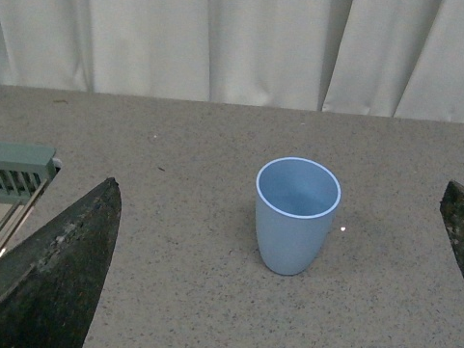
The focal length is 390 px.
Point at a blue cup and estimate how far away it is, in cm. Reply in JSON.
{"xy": [299, 193], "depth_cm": 40.9}
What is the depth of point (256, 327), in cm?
35.3
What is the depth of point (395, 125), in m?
0.648
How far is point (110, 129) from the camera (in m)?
0.593
